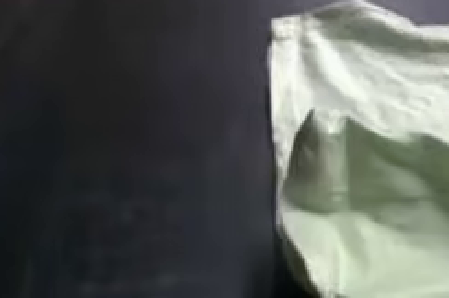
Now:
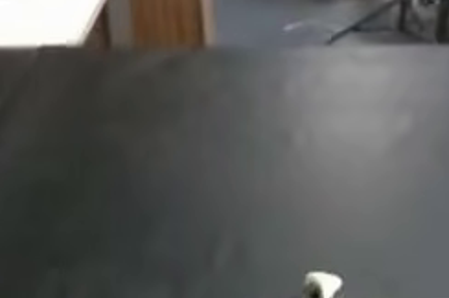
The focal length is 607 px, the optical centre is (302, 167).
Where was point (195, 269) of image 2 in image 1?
[213, 150]
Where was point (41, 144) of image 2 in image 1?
[53, 59]
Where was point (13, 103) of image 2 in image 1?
[24, 29]
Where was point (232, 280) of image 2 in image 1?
[250, 156]
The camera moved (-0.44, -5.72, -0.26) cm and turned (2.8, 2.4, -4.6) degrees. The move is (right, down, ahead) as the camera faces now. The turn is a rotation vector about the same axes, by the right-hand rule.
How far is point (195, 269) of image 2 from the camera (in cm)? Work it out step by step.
Match in image 1: (213, 150)
Lens distortion: small
With the camera's turn undone = (213, 150) rotated by (-2.8, -2.4, 4.6) degrees = (187, 171)
Shift in y = 171 - 269 = -98 px
Pixels from centre = 171 - 167 = 4 px
Depth = (focal length * move down - pixels from centre * move ahead) / shift = (607 * (-5.72) - 4 * (-0.26)) / (-98) = (-3472.04 - (-1.04)) / (-98) = -3471 / (-98) = 35.4 cm
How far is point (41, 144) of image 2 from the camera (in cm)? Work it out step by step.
Match in image 1: (53, 59)
Lens distortion: small
With the camera's turn undone = (53, 59) rotated by (-2.8, -2.4, 4.6) degrees = (33, 67)
Shift in y = 67 - 144 = -77 px
Pixels from centre = 67 - 167 = -100 px
Depth = (focal length * move down - pixels from centre * move ahead) / shift = (607 * (-5.72) - (-100) * (-0.26)) / (-77) = (-3472.04 - 26) / (-77) = -3498.04 / (-77) = 45.4 cm
